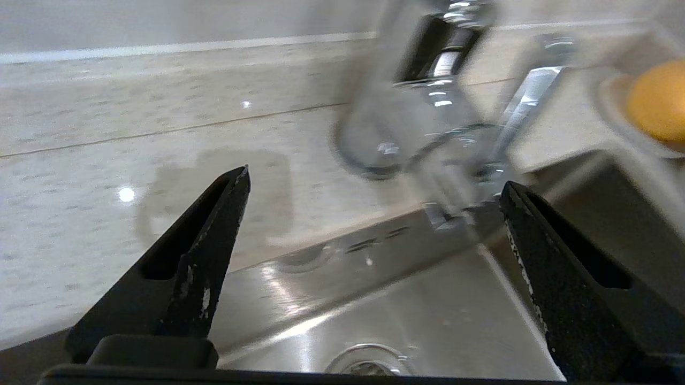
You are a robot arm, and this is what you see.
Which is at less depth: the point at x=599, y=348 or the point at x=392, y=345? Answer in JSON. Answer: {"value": "point at x=599, y=348"}
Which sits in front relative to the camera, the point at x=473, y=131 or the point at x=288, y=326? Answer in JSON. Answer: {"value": "point at x=473, y=131"}
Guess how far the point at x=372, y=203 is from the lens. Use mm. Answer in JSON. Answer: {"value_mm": 230}
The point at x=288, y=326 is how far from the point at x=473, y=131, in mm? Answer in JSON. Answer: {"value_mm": 309}
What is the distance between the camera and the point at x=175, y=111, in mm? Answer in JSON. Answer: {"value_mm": 205}
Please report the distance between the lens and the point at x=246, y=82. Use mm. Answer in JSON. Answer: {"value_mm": 216}
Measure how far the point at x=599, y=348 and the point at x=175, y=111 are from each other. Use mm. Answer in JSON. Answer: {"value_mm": 220}
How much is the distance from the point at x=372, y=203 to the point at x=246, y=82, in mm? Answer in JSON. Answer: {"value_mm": 111}
